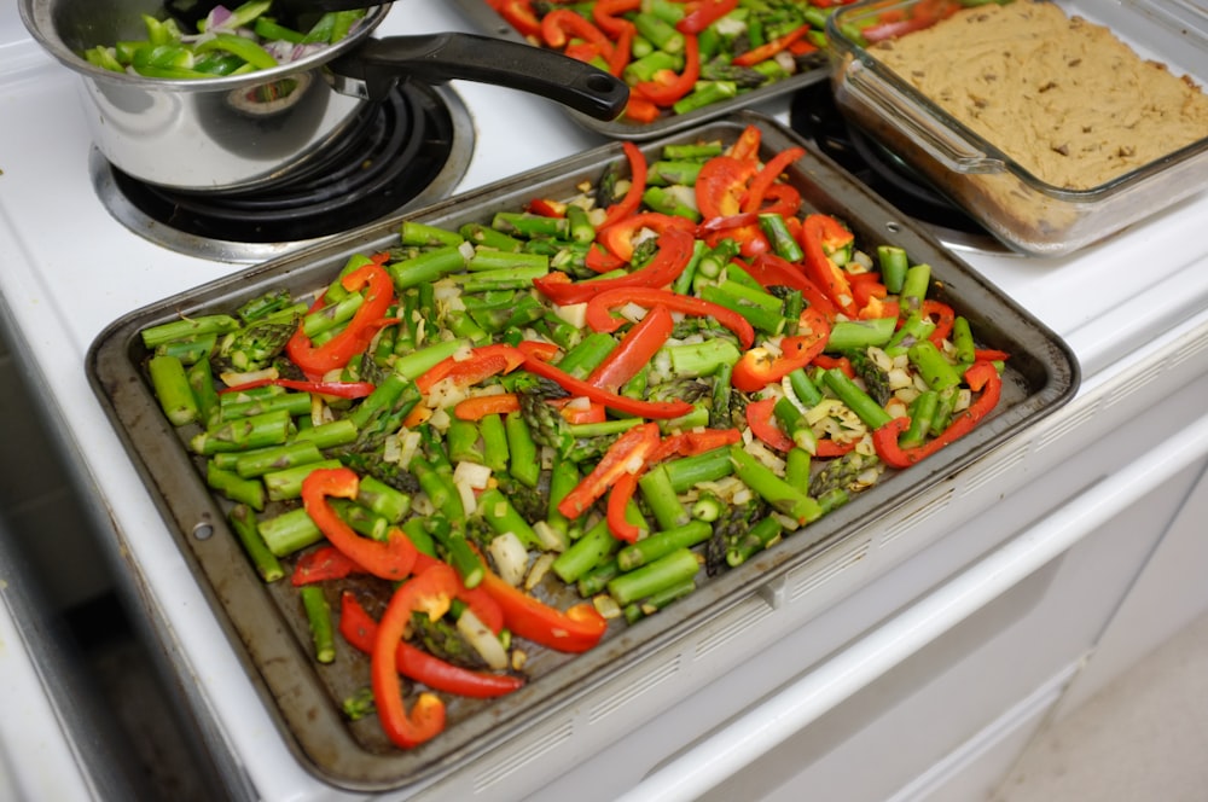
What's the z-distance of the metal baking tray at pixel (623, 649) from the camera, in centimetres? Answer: Its depth is about 67.9 cm.
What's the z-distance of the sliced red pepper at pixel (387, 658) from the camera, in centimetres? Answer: Its depth is about 67.1 cm.
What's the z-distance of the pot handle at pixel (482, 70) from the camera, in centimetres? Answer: Its depth is about 81.5 cm.
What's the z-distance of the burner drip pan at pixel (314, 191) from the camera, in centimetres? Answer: Its depth is about 88.8 cm.
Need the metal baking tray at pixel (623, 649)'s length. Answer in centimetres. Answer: Best guess, 42.0 cm.
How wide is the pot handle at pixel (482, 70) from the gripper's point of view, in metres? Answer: Maybe 0.025 m.
